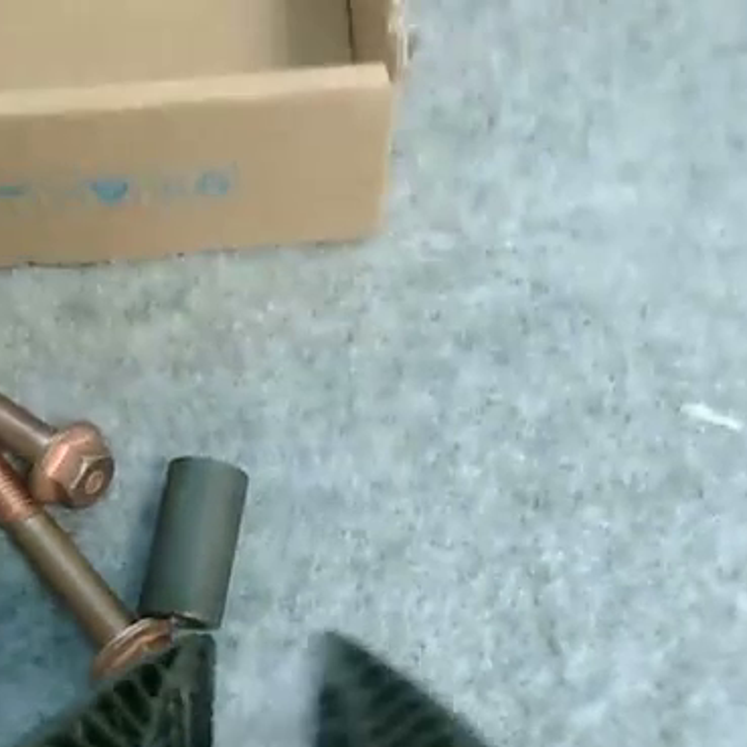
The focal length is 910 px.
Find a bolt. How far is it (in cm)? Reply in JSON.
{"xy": [47, 551], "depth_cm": 19.4}
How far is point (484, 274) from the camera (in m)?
0.219
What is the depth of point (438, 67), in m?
0.239
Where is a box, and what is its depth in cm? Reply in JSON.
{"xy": [19, 167], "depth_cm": 18.9}
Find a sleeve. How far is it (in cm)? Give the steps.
Location: (197, 539)
Opposite edges: (177, 621), (212, 459)
Size in the image = sqrt((212 - 177)**2 + (621 - 459)**2) = 166 px
Physical size ~ 3.4 cm
Depth = focal length * physical size / size in the image = 910 * 3.4 / 166 = 18.6 cm
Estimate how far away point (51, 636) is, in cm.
19.6
